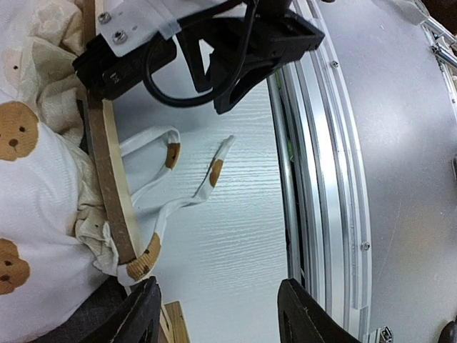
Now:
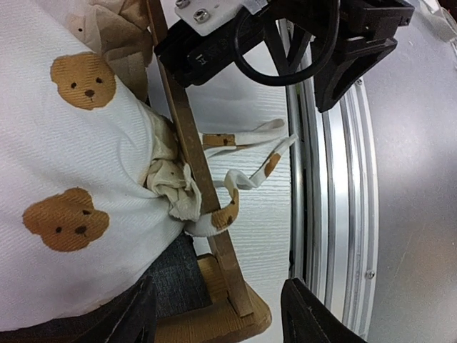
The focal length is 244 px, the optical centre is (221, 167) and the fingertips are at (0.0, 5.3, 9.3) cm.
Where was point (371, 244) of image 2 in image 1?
[363, 217]
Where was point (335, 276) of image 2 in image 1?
[332, 257]
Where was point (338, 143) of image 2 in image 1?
[321, 129]
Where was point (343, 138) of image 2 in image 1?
[325, 121]
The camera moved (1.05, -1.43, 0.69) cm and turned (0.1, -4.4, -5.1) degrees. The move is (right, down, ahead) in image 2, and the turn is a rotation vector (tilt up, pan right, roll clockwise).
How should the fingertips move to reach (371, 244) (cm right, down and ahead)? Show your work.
In image 1: (363, 217)
Lens distortion: too large to triangulate
Depth by eye ~ 24.2 cm
Right of the camera ~ 17.9 cm
Down from the camera ~ 9.1 cm
From the fingertips = (right, down, depth) - fingertips = (17.9, 9.1, 24.2) - (0.0, 5.3, 9.3) = (17.9, 3.8, 14.9) cm
Would closing now pinch that exact spot? no
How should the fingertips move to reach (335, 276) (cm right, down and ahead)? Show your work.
In image 1: (332, 257)
Lens distortion: too large to triangulate
Depth by eye ~ 23.2 cm
Right of the camera ~ 12.6 cm
Down from the camera ~ 12.1 cm
From the fingertips = (right, down, depth) - fingertips = (12.6, 12.1, 23.2) - (0.0, 5.3, 9.3) = (12.6, 6.8, 13.9) cm
Would closing now pinch that exact spot? no
